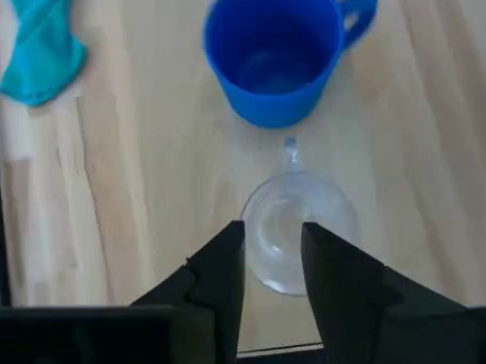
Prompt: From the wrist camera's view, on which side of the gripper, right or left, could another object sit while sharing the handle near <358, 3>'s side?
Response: Right.

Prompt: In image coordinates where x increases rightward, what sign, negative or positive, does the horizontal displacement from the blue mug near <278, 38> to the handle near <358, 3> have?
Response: Positive.

